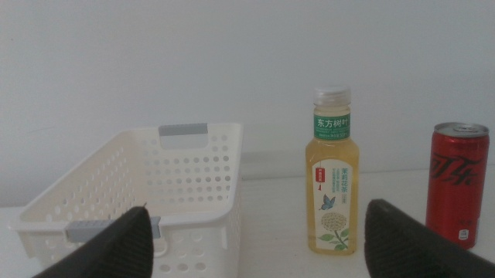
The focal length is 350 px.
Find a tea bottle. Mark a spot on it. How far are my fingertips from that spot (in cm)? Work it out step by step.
Where the fingertips would meet: pixel (262, 224), depth ≈ 11.9 cm
Tea bottle: pixel (331, 185), depth ≈ 39.0 cm
Forward = object depth - fingertip depth = 39.0 - 11.9 = 27.1 cm
Right of the fingertips ≈ 8.5 cm
Down from the fingertips ≈ 2.1 cm
Distance = √(forward² + right² + down²) = √(27.1² + 8.5² + 2.1²) = 28.5 cm
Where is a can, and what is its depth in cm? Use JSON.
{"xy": [458, 181], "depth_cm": 37.5}
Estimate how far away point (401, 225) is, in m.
0.096
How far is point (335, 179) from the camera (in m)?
0.386
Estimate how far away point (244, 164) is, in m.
0.653
